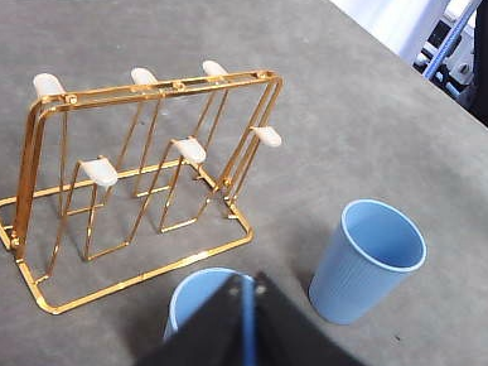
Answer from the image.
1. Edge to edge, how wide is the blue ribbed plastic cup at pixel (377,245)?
7.2 cm
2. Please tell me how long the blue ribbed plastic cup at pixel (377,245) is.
12.3 cm
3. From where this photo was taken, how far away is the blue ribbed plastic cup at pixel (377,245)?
55.6 cm
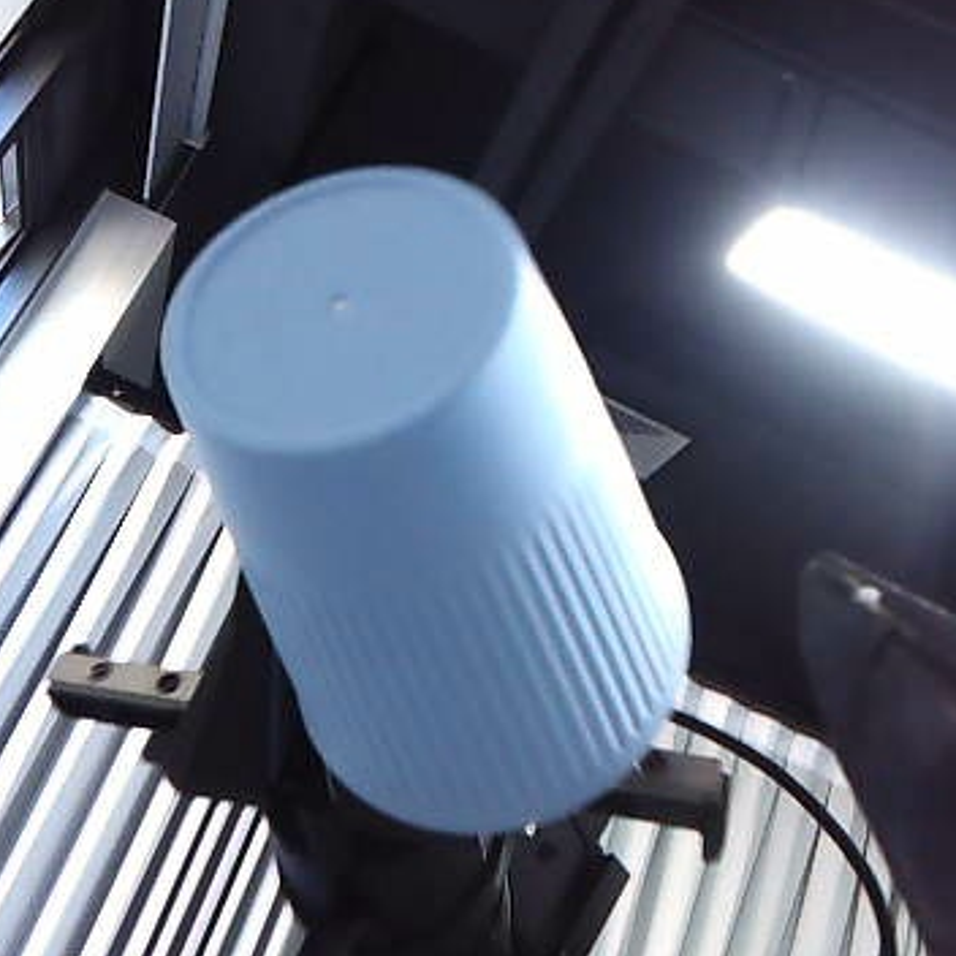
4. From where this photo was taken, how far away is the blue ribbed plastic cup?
19.9 cm
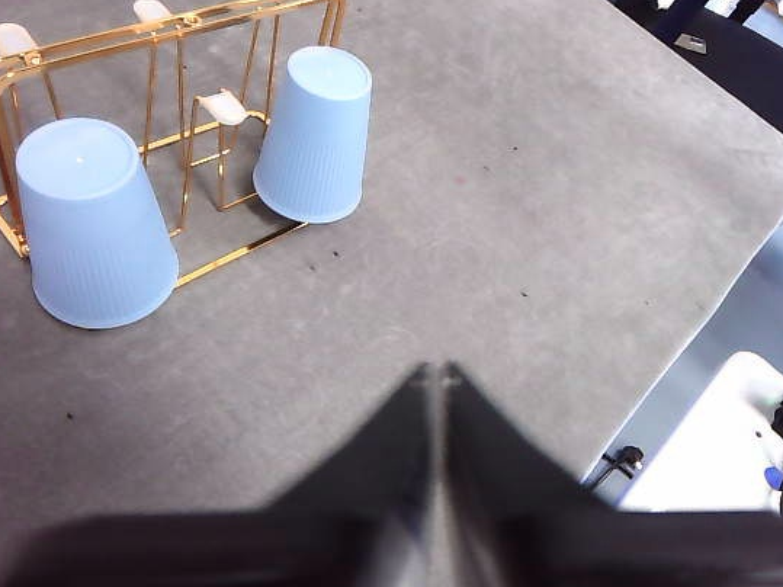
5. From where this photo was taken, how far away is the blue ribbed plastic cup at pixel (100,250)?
35.4 cm
